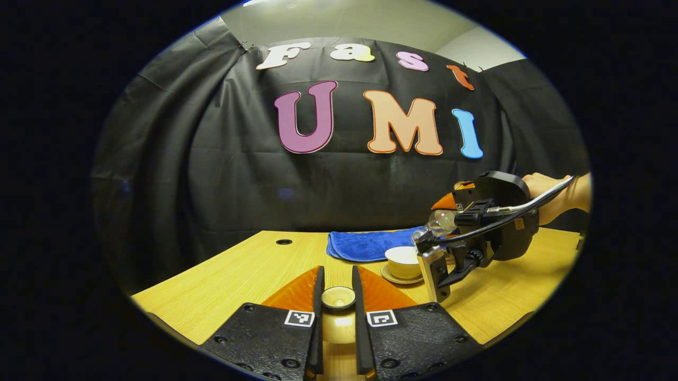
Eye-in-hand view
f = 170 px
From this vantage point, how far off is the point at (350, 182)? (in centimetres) The depth is 61.9 cm.
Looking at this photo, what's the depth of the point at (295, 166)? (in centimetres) Approximately 61.3 cm.
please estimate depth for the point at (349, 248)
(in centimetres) Roughly 39.7 cm.
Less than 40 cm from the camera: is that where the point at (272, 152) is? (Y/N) N.
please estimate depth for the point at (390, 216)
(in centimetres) The camera is 63.7 cm from the point at (390, 216).
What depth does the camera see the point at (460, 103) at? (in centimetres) Somewhere near 60.1 cm.
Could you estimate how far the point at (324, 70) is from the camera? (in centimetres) It's 58.4 cm away.
